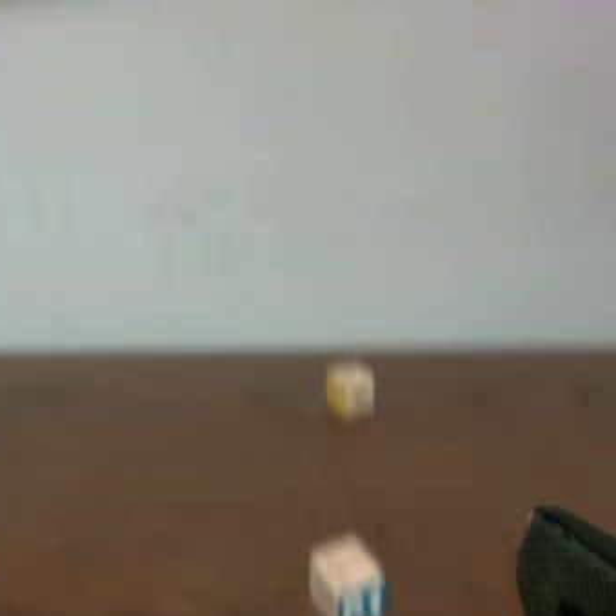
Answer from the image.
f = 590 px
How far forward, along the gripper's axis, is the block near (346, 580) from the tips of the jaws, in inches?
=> 5.9 inches.
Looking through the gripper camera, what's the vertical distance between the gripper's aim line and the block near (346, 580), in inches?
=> Down by 7.2 inches.
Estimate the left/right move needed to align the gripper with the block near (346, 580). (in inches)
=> Right by 2.1 inches.
